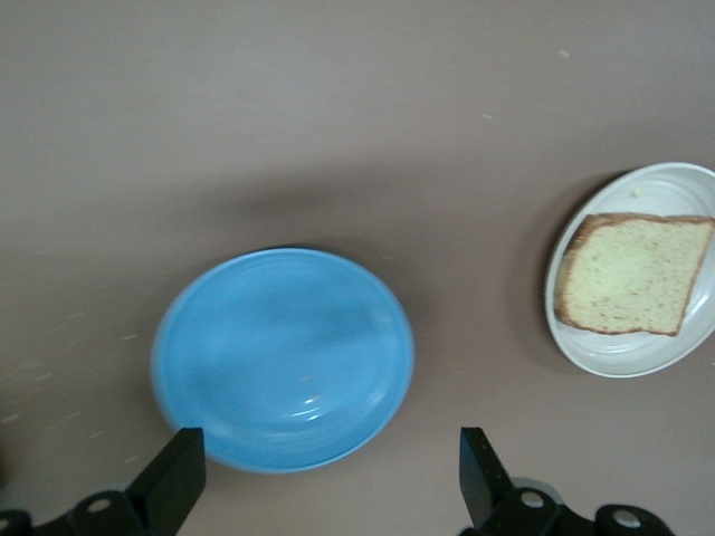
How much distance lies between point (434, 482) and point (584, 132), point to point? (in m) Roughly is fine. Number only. 0.36
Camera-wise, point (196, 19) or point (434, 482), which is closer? point (196, 19)
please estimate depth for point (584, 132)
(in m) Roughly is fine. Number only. 0.35
